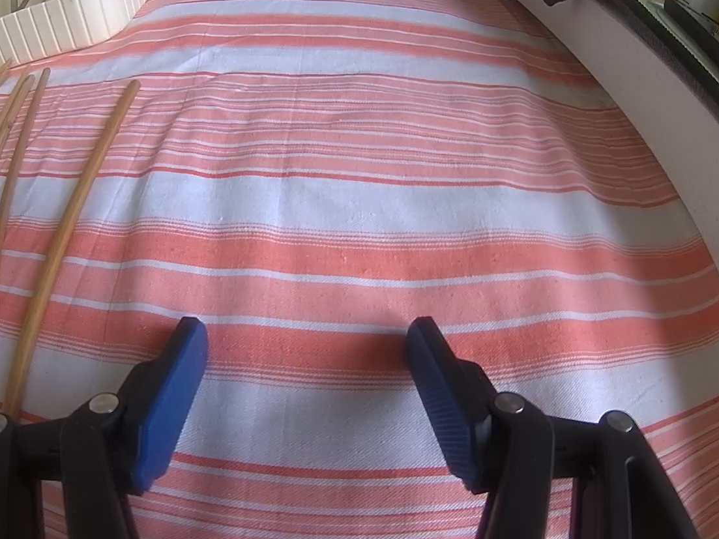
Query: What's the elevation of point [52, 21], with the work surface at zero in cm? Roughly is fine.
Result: 3 cm
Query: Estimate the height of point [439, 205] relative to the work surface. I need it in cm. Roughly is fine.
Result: 0 cm
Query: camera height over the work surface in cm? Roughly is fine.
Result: 12 cm
